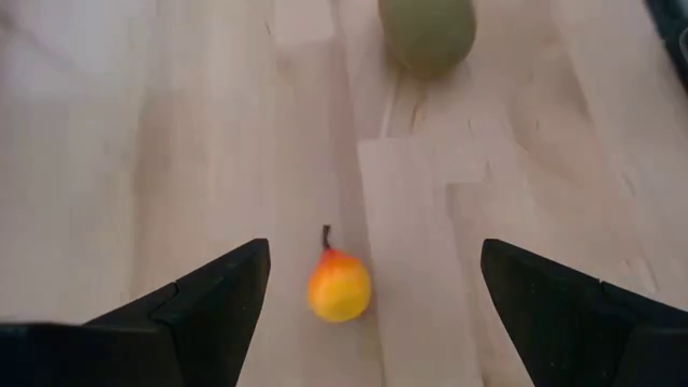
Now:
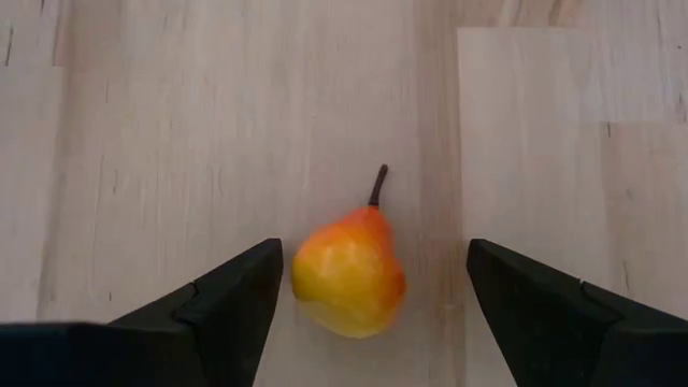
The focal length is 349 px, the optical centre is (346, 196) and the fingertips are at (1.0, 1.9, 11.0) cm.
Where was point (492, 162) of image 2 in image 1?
[387, 219]
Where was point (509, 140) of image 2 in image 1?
[394, 204]
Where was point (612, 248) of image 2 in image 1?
[463, 269]
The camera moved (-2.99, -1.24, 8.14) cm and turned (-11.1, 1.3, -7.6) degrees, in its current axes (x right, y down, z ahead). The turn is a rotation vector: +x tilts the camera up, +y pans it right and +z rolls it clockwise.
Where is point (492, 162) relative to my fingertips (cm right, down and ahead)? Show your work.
Match in image 1: (387, 219)
Lens distortion: small
Corrected for the turn = (387, 219) rotated by (11.1, -1.3, 7.6) degrees = (380, 156)
Parallax in x = 380 - 492 = -112 px
Pixels from centre = 380 - 346 = 34 px
Depth = (focal length · move right - pixels from centre · move ahead) / parallax = (349 · (-2.99) - 34 · 8.14) / (-112) = (-1043.51 - 276.76) / (-112) = -1320.27 / (-112) = 11.8 cm
Right of the camera = (x - centre x) · depth / focal length = (492 - 346) · 11.8 / 349 = 4.9 cm
Down from the camera = (y - centre y) · depth / focal length = (162 - 196) · 11.8 / 349 = -1.1 cm
Offset = (right, down, depth) - fingertips = (4.9, -1.1, 11.8) - (1.0, 1.9, 11.0) = (3.9, -3.0, 0.8) cm
Is that point where the fingertips would close? no
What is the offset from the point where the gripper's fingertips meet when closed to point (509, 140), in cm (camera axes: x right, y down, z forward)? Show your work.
Match in image 1: (394, 204)
Lens distortion: small
Corrected for the turn = (394, 204) rotated by (11.1, -1.3, 7.6) degrees = (390, 142)
Parallax in x = 390 - 509 = -119 px
Pixels from centre = 390 - 346 = 44 px
Depth = (focal length · move right - pixels from centre · move ahead) / parallax = (349 · (-2.99) - 44 · 8.14) / (-119) = (-1043.51 - 358.16) / (-119) = -1401.67 / (-119) = 11.8 cm
Right of the camera = (x - centre x) · depth / focal length = (509 - 346) · 11.8 / 349 = 5.5 cm
Down from the camera = (y - centre y) · depth / focal length = (140 - 196) · 11.8 / 349 = -1.9 cm
Offset = (right, down, depth) - fingertips = (5.5, -1.9, 11.8) - (1.0, 1.9, 11.0) = (4.5, -3.8, 0.8) cm
Is that point where the fingertips would close? no
